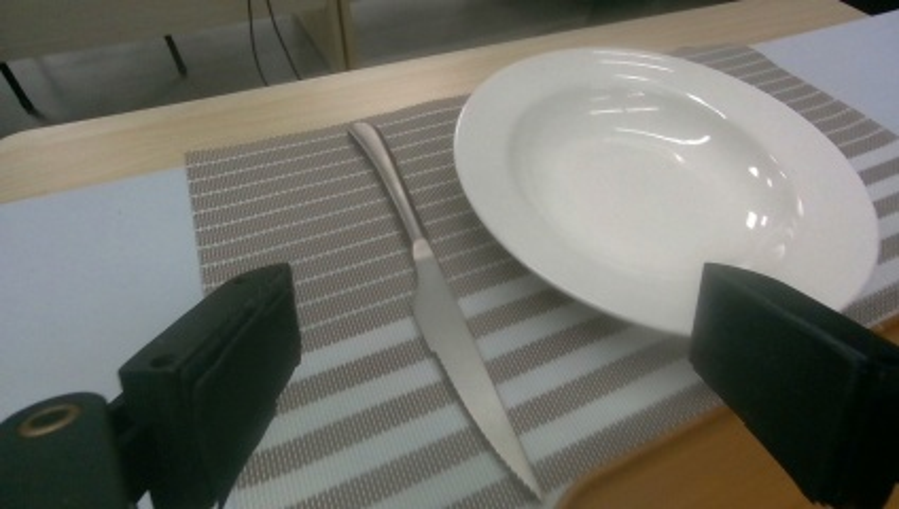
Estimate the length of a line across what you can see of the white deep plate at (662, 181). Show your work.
True size ≈ 20.7 cm
Edge pixels: (456, 123), (876, 263)
Size in pixels = √((876 - 456)² + (263 - 123)²) = 443 px
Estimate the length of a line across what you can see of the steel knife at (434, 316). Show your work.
True size ≈ 2.2 cm
Edge pixels: (415, 325), (458, 306)
Size in pixels = √((458 - 415)² + (325 - 306)²) = 47 px
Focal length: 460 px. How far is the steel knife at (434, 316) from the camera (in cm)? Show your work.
Depth = focal length · true size / size in pixels = 460 · 2.2 / 47 = 21.5 cm
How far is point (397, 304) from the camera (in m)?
0.218
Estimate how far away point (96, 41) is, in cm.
103.8
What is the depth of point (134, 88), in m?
1.309
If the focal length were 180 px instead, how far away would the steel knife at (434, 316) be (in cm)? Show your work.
Depth = focal length · true size / size in pixels = 180 · 2.2 / 47 = 8.4 cm
